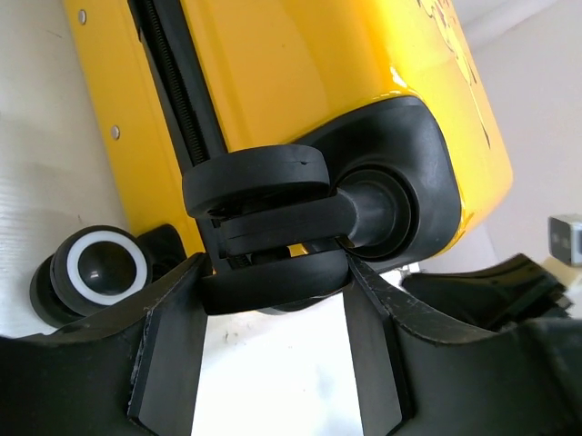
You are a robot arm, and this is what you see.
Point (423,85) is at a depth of 178 millimeters.
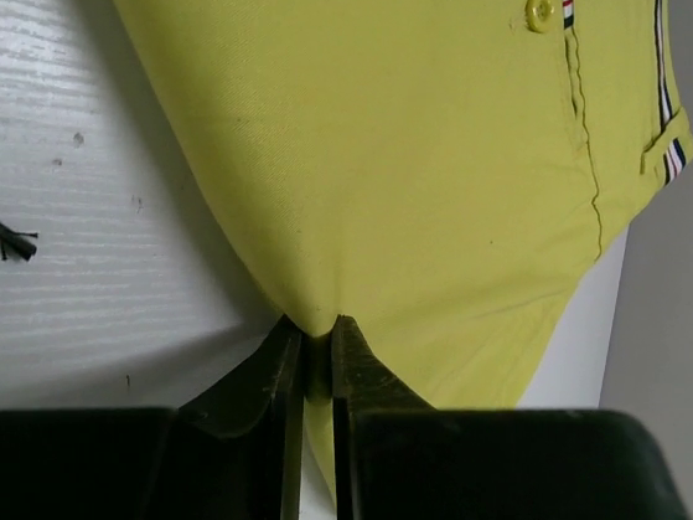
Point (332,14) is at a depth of 140 millimeters.
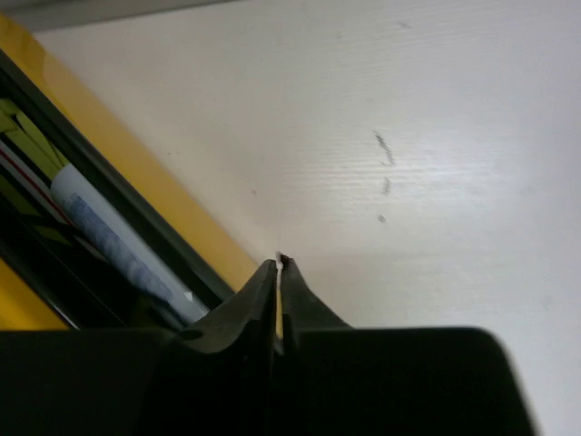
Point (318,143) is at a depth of 263 millimeters.
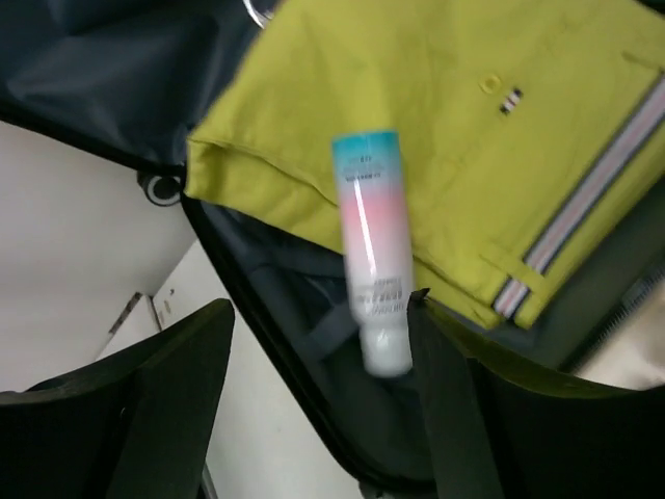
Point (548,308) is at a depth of 275 millimeters.
